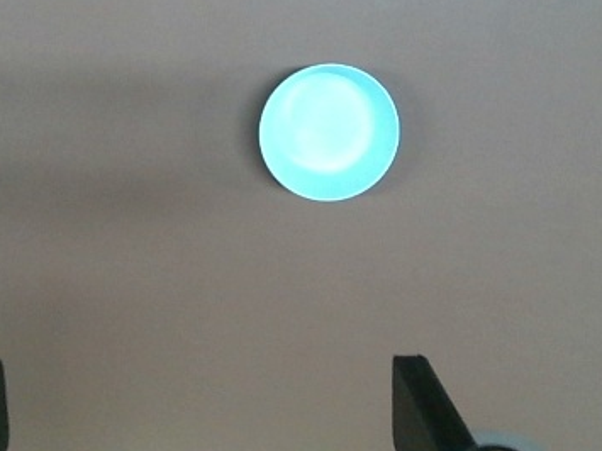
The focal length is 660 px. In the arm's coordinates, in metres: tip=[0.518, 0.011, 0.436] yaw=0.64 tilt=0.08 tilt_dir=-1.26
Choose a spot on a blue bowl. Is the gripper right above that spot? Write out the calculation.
Blue bowl: pixel (328, 133)
Going straight down, the gripper lands at: (239, 102)
Error right in the picture ≈ 0.080 m
Error up in the picture ≈ -0.027 m
Picture right, in the arm's axes = (cos(yaw), sin(yaw)) = (cos(0.64), sin(0.64)) = (0.802, 0.597)
Picture up, in the arm's axes = (-sin(yaw), cos(yaw)) = (-0.597, 0.802)
Move = error right * picture right + error up * picture up = 0.080 * (0.802, 0.597) + (-0.027) * (-0.597, 0.802) = (0.080, 0.026) m
Target = tip + move = (0.518, 0.011) + (0.080, 0.026) = (0.598, 0.037) m
Distance to move = sqrt(0.080^2 + 0.026^2) = 0.084 m
Lined up (within 0.02 m)? 0.084 >= 0.02, so no
